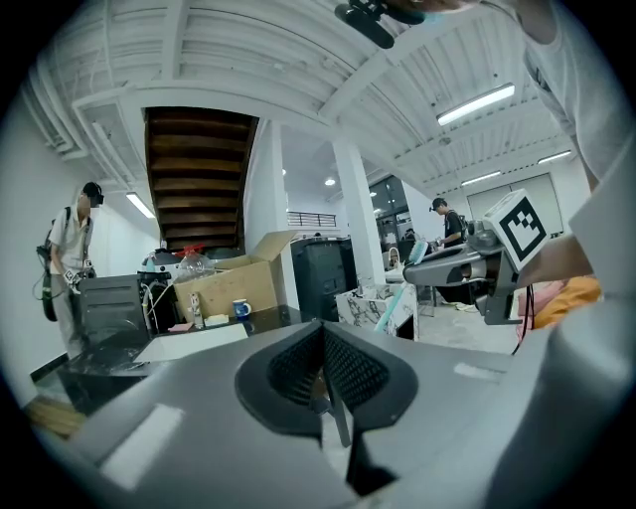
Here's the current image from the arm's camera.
Tell me: the spot at pixel (232, 199) or the spot at pixel (279, 287), which is nearer the camera? -> the spot at pixel (279, 287)
Can you tell if the spot at pixel (347, 171) is closer to the camera than the spot at pixel (286, 153)? True or false? -> true
So how far away from us is the spot at pixel (188, 175) in this picture, in centimetres? -> 140 cm
Distance of the spot at pixel (364, 310) from the lens, in centimetres? -> 91 cm
quick q: the spot at pixel (323, 316) under 60 cm from the cam? True or false? -> false
